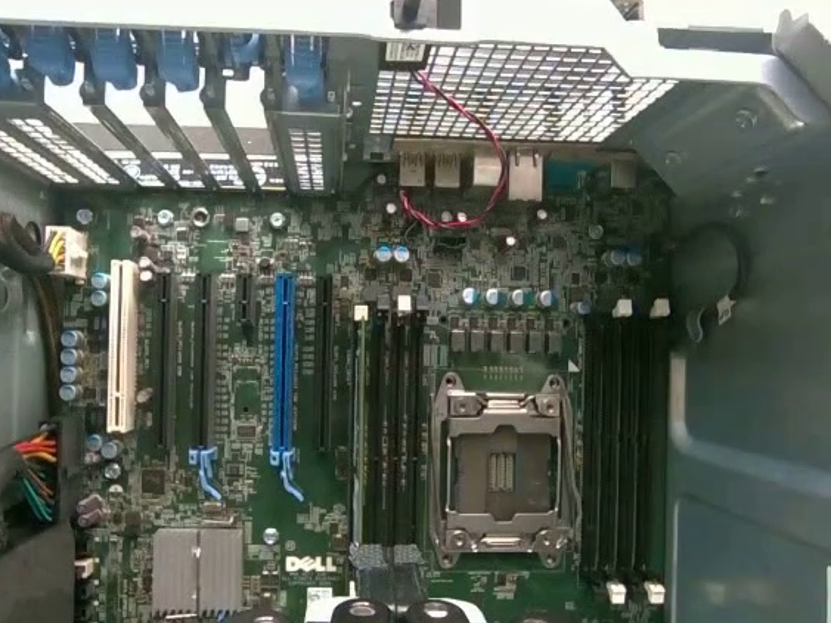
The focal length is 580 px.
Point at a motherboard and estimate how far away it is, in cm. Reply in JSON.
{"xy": [356, 394], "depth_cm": 30.3}
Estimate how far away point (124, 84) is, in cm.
19.3
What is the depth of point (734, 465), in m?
0.268
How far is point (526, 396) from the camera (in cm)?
31.0
